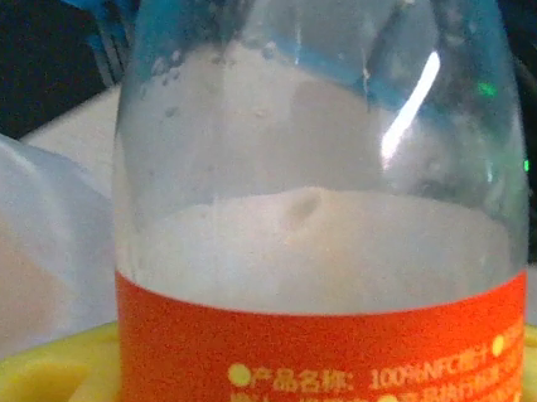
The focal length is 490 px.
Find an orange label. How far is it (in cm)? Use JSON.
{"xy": [228, 387], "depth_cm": 5.2}
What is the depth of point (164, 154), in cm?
6.2
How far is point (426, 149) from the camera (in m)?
0.061
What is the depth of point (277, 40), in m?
0.063
